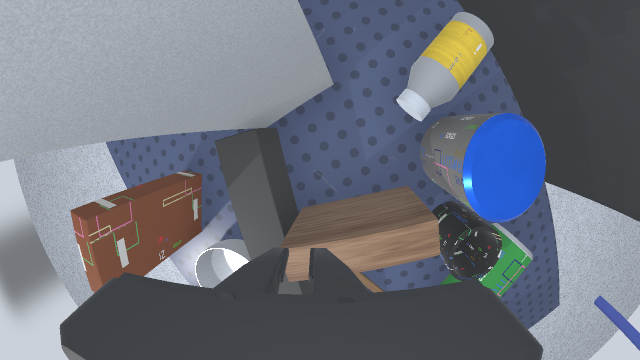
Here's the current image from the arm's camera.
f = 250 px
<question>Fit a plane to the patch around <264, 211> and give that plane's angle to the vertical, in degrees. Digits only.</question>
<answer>90</answer>
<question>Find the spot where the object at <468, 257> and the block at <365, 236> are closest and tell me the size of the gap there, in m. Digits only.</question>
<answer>0.02</answer>
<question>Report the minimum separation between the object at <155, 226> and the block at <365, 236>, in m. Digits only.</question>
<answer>0.13</answer>
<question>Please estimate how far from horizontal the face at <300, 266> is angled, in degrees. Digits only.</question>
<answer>0</answer>
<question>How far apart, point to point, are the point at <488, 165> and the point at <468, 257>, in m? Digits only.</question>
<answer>0.13</answer>
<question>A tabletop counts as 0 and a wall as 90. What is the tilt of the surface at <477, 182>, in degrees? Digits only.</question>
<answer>1</answer>
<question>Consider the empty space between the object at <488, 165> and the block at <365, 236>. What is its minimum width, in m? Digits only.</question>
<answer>0.02</answer>
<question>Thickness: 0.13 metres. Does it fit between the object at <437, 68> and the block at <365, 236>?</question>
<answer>No.</answer>
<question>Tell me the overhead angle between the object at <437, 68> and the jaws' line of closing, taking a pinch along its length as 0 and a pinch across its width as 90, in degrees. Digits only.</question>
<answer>51</answer>
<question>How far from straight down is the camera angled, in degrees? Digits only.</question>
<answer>14</answer>
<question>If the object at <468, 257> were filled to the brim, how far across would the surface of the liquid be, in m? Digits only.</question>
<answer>0.05</answer>
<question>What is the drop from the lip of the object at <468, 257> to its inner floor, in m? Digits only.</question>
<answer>0.07</answer>
